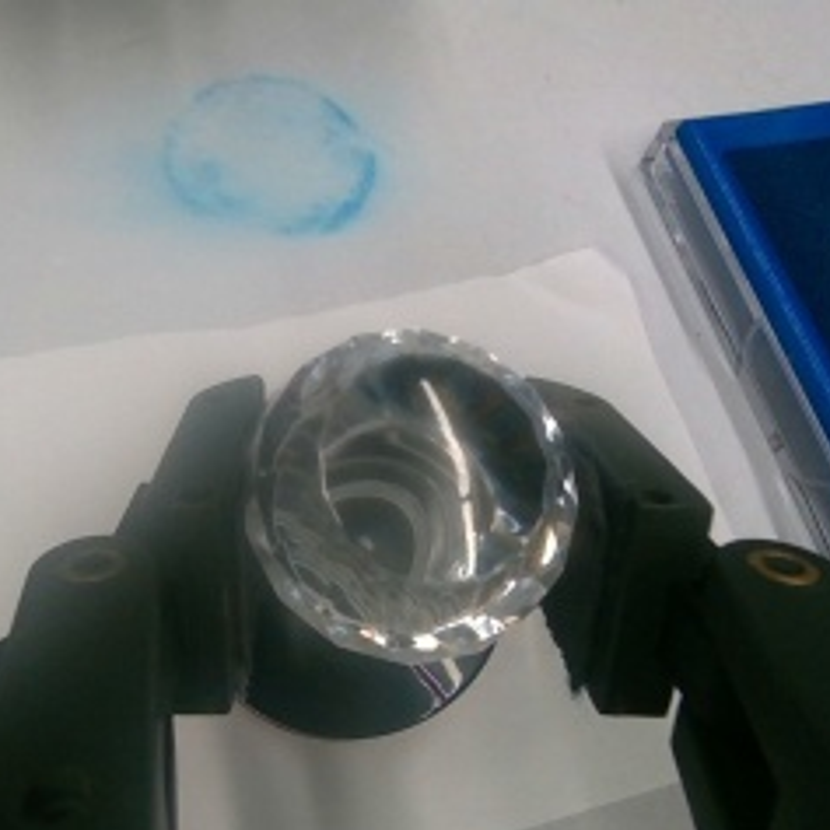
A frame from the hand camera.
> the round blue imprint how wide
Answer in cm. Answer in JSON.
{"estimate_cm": 4.8}
